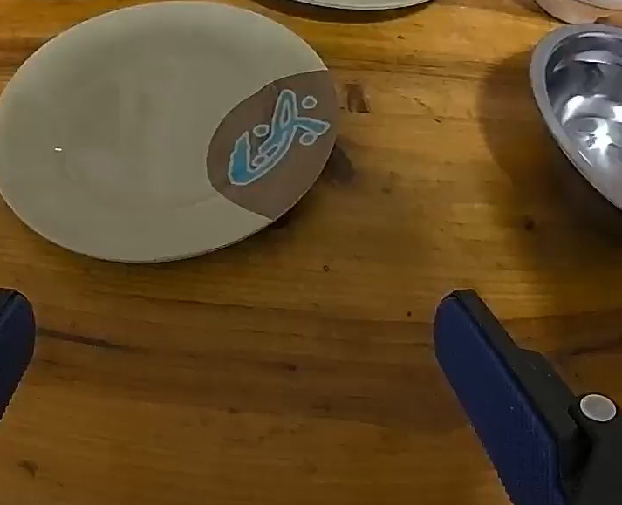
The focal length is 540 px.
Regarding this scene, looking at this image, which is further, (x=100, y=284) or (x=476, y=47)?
(x=476, y=47)

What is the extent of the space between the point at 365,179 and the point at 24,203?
0.133 meters

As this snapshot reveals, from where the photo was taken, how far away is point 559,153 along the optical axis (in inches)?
7.30

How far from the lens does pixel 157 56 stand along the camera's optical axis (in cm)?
23.2

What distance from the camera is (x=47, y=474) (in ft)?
0.478

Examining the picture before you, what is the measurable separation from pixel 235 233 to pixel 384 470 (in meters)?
0.093

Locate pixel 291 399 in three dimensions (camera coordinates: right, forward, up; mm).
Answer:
(-5, 168, -48)

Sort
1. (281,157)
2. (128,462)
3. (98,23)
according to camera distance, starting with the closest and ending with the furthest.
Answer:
(128,462), (281,157), (98,23)

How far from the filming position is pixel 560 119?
231 mm

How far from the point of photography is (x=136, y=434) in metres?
0.157

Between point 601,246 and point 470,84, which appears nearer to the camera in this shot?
point 601,246

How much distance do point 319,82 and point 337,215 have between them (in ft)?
0.201

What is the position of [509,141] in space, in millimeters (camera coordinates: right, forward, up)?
(93, 232, 47)

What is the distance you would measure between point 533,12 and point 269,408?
27.7 centimetres

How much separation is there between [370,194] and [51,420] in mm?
144

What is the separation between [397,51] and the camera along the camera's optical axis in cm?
25.8

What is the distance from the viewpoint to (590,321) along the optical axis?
188mm

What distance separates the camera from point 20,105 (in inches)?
8.01

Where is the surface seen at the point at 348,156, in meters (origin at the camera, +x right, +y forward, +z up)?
(0.016, 0.220, 0.039)

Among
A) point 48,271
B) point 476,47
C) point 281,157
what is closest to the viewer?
point 48,271

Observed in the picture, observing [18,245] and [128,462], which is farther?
[18,245]

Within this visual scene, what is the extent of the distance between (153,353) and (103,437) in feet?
0.109

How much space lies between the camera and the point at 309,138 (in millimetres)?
206
